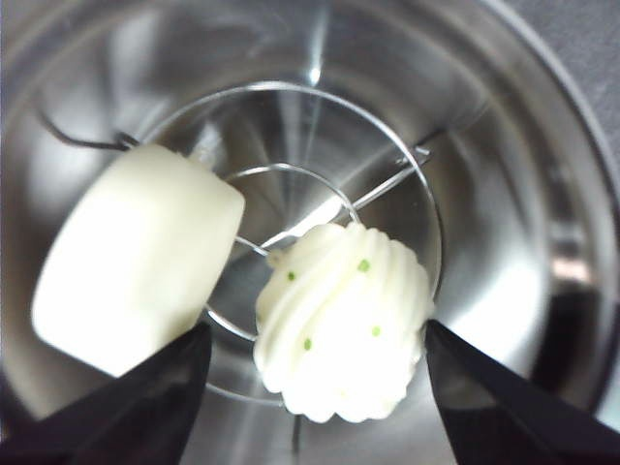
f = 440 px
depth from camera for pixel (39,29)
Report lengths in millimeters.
120 mm, roughly.
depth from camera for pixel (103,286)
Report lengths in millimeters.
104 mm, roughly.
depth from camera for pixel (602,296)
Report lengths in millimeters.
139 mm, roughly.
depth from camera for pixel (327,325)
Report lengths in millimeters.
113 mm, roughly.
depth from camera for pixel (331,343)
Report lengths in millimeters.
113 mm, roughly.
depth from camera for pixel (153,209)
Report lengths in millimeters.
106 mm, roughly.
